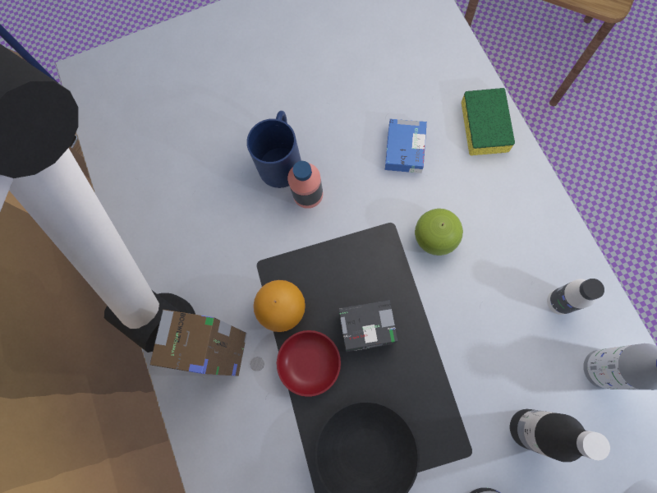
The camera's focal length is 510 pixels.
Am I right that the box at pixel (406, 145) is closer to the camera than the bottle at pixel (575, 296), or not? No
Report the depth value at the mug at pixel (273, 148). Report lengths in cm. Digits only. 94.1
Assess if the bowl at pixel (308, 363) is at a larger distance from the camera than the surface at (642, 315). No
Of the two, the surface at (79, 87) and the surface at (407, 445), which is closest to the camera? surface at (407, 445)
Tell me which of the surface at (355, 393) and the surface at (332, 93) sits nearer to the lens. surface at (355, 393)
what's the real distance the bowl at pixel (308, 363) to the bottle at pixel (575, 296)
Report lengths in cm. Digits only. 42.6
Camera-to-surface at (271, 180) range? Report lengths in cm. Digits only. 89.5
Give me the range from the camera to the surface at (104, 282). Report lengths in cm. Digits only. 57.6
